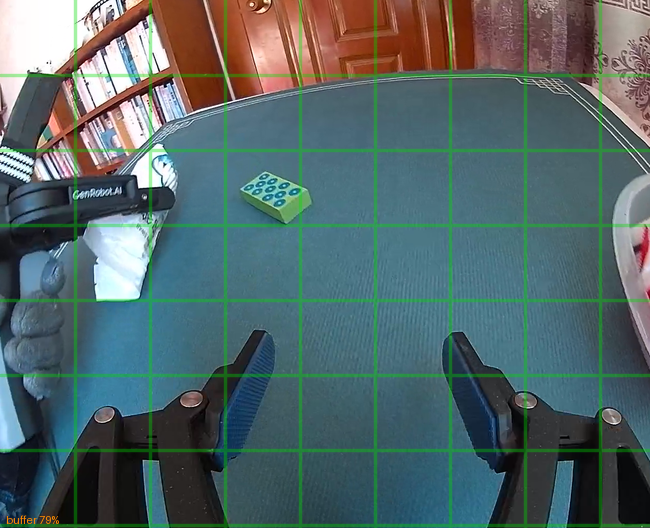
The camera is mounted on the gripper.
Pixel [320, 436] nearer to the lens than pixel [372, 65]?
yep

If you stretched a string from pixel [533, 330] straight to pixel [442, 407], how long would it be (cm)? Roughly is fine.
6

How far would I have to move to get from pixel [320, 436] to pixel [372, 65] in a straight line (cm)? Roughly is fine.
100

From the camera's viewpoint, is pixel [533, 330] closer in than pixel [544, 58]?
yep

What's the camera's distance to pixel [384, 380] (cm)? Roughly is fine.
14

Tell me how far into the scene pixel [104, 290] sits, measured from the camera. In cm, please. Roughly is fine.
22

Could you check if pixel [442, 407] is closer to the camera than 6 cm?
nope

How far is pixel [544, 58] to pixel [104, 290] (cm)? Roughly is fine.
66

